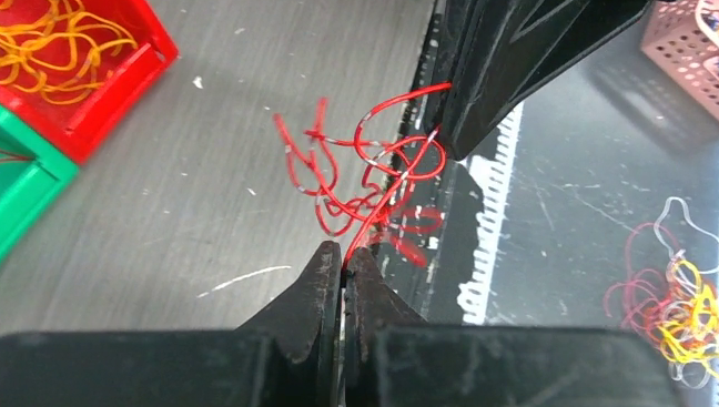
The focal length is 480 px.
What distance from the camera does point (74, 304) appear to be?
35.2 centimetres

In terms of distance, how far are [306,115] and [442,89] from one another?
0.322 m

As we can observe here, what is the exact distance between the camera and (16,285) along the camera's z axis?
340 millimetres

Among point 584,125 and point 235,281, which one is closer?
point 235,281

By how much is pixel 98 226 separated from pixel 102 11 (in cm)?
16.8

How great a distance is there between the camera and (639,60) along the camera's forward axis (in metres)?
0.636

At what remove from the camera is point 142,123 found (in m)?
0.391

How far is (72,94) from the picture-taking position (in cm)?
36.9

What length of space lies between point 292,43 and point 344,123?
91mm

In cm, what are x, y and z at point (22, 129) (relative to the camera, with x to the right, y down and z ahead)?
(-21.6, -4.8, 29.8)

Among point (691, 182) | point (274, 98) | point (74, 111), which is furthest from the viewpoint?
point (691, 182)

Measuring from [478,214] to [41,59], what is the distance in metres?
0.412

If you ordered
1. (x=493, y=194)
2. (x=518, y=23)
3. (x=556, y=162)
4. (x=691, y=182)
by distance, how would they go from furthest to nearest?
(x=691, y=182) → (x=556, y=162) → (x=493, y=194) → (x=518, y=23)

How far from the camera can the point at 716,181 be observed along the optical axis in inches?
25.68

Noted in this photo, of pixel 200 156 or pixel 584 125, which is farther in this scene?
pixel 584 125

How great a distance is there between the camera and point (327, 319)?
0.291 feet

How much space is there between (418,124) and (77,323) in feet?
1.148

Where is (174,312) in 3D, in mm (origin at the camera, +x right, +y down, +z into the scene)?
(-147, 86, 378)

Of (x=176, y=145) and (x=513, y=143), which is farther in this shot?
(x=513, y=143)

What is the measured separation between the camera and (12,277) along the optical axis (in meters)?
0.340

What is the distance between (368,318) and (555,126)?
1.762ft

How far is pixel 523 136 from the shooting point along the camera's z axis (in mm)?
539

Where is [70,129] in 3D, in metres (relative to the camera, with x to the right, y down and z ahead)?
(-0.203, -0.052, 0.328)
